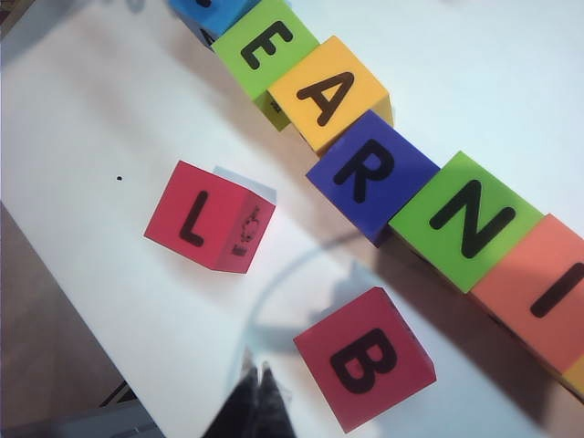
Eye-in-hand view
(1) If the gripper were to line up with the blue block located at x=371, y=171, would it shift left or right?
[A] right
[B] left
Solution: A
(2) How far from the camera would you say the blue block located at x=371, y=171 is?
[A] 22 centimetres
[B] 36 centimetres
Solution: A
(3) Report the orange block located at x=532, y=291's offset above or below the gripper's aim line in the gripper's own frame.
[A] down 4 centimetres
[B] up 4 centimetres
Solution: A
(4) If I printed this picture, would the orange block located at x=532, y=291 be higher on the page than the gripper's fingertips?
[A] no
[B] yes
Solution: B
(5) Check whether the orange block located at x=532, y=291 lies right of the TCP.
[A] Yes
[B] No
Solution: A
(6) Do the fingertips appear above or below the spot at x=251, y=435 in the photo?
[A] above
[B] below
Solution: A
